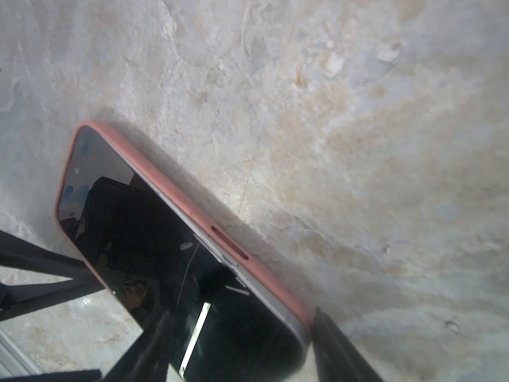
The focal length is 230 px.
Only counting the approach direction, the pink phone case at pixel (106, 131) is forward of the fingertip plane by 5.6 cm.
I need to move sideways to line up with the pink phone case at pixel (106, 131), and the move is 6.6 cm to the left.
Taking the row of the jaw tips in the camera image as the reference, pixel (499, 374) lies below it.
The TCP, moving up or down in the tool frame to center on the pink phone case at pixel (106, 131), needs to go 6.2 cm up.
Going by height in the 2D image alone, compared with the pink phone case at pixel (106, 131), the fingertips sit lower.
